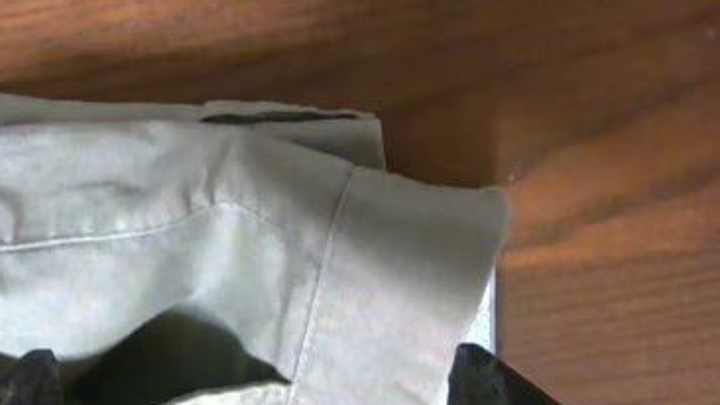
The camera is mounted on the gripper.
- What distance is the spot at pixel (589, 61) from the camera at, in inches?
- Approximately 8.0 in.
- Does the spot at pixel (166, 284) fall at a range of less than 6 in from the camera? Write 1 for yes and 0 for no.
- 0
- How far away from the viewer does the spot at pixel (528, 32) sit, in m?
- Approximately 0.203 m.
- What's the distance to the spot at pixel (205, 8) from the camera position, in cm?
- Approximately 20.4 cm.
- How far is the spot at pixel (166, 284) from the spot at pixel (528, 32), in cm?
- Approximately 13.4 cm.
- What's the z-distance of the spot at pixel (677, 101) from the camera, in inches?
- Approximately 8.0 in.
